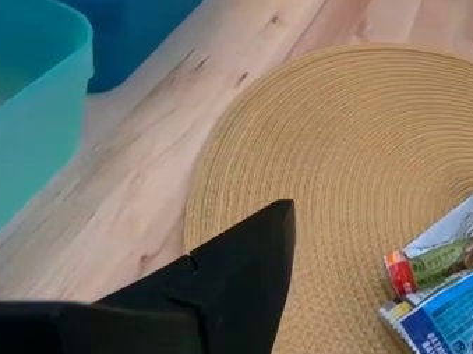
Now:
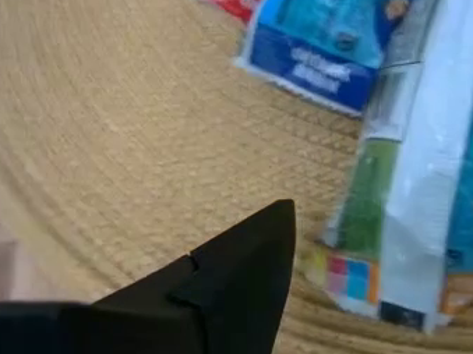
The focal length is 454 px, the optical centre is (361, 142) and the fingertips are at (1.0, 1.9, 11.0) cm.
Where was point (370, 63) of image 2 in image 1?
out of view
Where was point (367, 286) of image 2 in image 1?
out of view
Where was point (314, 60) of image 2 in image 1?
[437, 345]
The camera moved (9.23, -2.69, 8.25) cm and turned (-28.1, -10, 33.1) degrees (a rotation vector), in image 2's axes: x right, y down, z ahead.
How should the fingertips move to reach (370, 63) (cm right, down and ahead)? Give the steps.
Match in image 1: out of view, so can't triangulate
Estimated depth: about 11.0 cm
Right of the camera = (x - centre x) * depth / focal length = (370 - 361) * 11.0 / 454 = 0.2 cm
Down from the camera = (y - centre y) * depth / focal length = (63 - 142) * 11.0 / 454 = -1.9 cm
From the fingertips = (right, down, depth) - fingertips = (0.2, -1.9, 11.0) - (1.0, 1.9, 11.0) = (-0.8, -3.8, 0.0) cm
Between the fingers? no
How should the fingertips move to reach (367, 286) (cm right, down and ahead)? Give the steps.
Match in image 1: out of view, so can't triangulate
Estimated depth: about 10.0 cm
Right of the camera = (x - centre x) * depth / focal length = (367 - 361) * 10.0 / 454 = 0.1 cm
Down from the camera = (y - centre y) * depth / focal length = (286 - 142) * 10.0 / 454 = 3.2 cm
From the fingertips = (right, down, depth) - fingertips = (0.1, 3.2, 10.0) - (1.0, 1.9, 11.0) = (-0.9, 1.3, -1.0) cm
Between the fingers? yes
